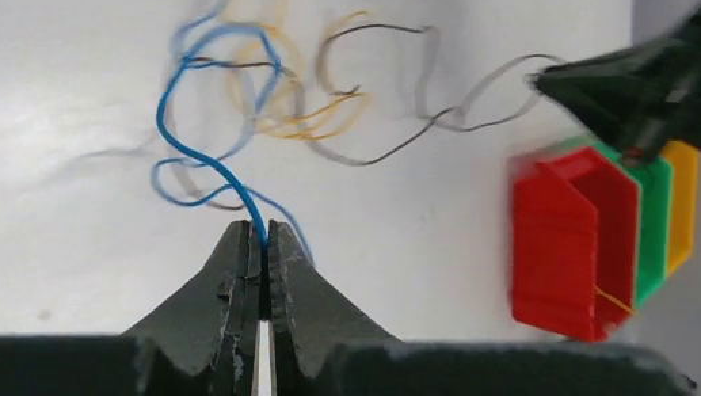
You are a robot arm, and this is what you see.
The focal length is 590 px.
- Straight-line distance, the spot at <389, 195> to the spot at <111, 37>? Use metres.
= 0.243
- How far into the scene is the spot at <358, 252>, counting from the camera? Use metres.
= 0.427
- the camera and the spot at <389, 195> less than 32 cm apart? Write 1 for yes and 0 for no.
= 0
